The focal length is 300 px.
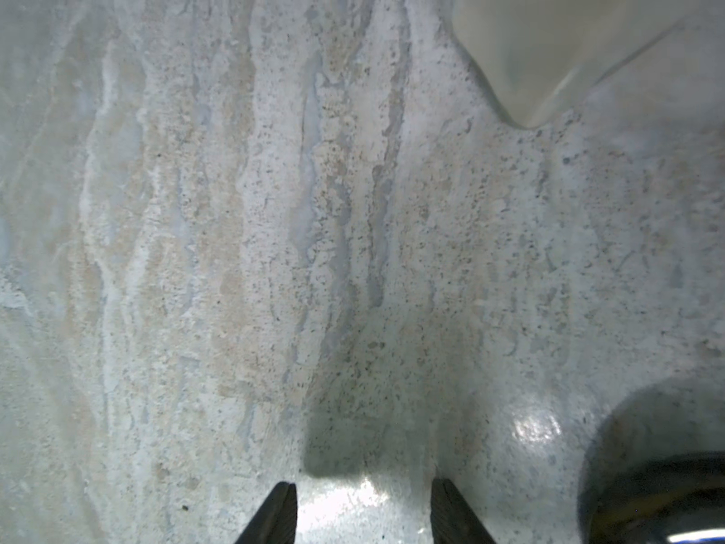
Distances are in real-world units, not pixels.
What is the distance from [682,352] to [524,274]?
0.143 feet

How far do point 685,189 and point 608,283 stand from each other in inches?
1.13

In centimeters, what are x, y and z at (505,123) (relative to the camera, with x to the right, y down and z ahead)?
(3.9, -3.8, 8.4)

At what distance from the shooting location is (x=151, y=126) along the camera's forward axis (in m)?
0.101

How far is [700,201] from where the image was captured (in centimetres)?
7.9

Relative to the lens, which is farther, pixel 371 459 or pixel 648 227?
pixel 371 459

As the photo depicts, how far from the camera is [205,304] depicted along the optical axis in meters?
0.110

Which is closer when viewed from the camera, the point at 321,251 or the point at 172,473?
the point at 321,251

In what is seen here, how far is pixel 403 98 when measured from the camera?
0.288ft

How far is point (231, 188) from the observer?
10.0 centimetres

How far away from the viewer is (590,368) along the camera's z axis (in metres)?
0.086

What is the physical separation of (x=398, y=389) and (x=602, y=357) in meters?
0.058

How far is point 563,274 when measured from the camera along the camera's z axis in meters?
0.085

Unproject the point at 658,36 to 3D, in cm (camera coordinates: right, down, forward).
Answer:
(7.3, -5.4, 7.6)

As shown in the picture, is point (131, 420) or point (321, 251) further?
point (131, 420)

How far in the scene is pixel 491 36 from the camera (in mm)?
81

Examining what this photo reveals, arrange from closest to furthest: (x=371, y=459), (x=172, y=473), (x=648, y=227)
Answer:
(x=648, y=227), (x=371, y=459), (x=172, y=473)

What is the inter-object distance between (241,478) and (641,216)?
0.152 metres

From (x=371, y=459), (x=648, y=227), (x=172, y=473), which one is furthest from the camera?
(x=172, y=473)

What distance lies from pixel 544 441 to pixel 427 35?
113 millimetres

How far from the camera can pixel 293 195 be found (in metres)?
0.097

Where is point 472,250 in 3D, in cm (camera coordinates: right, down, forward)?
(3.2, -0.6, 8.9)

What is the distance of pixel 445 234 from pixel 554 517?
8.5cm
